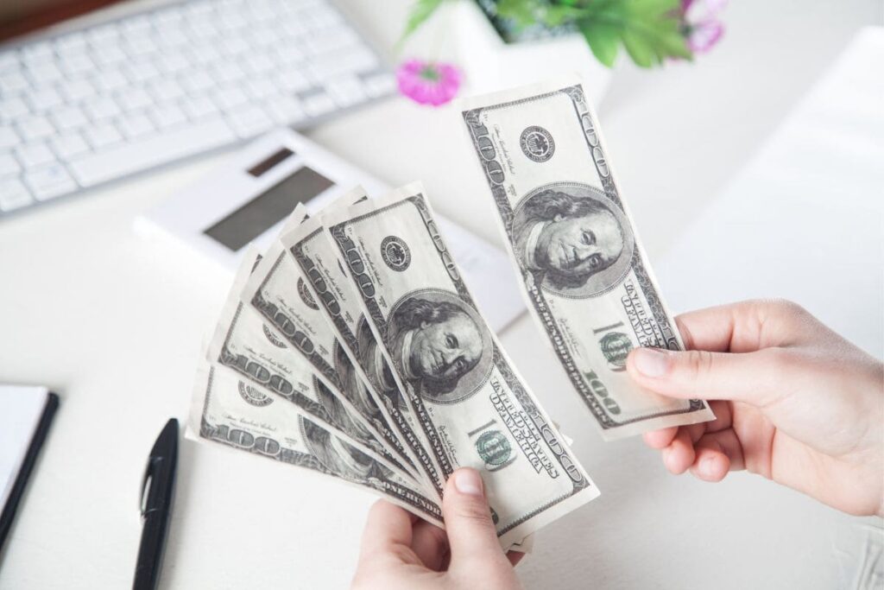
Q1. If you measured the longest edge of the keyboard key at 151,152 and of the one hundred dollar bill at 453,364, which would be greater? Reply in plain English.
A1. The bigger one is the one hundred dollar bill.

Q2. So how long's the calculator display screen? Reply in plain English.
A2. Probably 6.4 cm.

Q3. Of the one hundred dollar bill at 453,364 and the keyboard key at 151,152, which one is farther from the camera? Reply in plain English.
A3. The keyboard key is the farther one.

